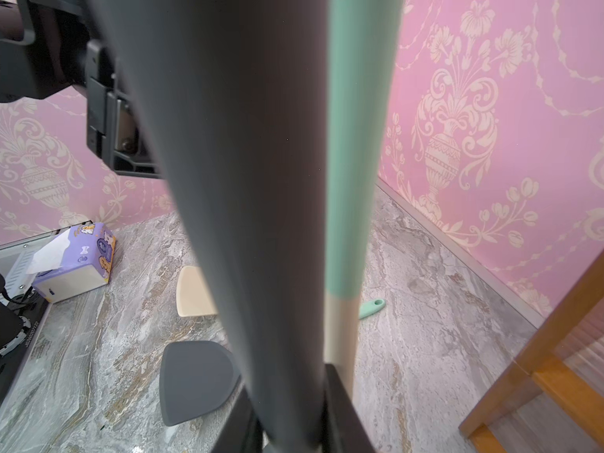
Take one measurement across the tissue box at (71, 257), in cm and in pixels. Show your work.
True size ≈ 12.2 cm
Edge pixels: (63, 232), (84, 292)
Apparent size = √((84 − 63)² + (292 − 232)²) = 64 px
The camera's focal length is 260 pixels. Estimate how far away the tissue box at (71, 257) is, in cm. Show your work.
Distance = focal length × true size ÷ apparent size = 260 × 12.2 ÷ 64 = 49.6 cm
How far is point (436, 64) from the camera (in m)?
0.43
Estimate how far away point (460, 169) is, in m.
0.44
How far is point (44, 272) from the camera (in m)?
0.45
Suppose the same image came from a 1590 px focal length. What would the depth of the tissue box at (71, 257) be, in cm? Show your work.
Distance = focal length × true size ÷ apparent size = 1590 × 12.2 ÷ 64 = 303.1 cm
